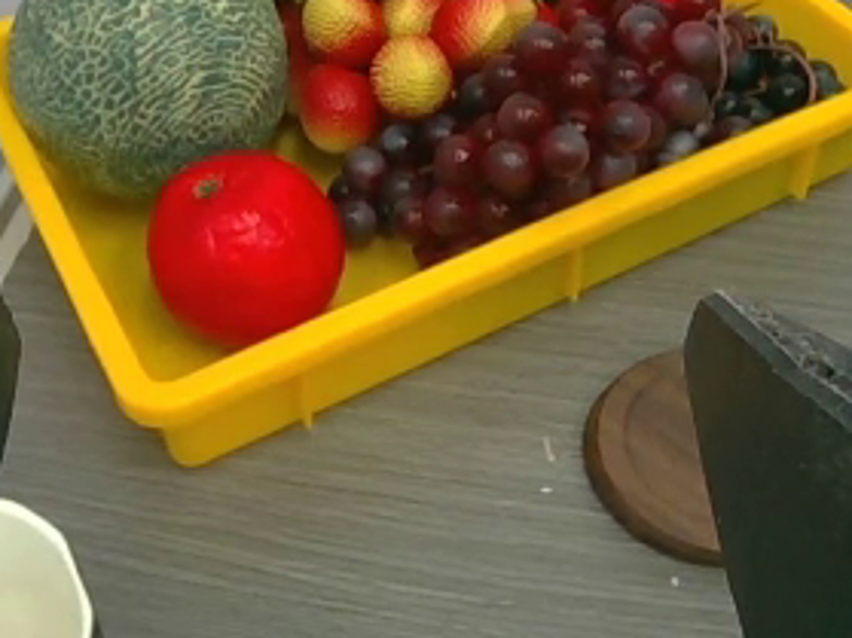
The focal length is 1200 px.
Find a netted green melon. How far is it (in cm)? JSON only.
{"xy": [148, 50], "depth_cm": 47.1}
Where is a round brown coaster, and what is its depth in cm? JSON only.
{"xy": [642, 450], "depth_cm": 44.0}
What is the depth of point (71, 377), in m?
0.486
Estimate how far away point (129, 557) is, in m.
0.427
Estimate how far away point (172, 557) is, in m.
0.427
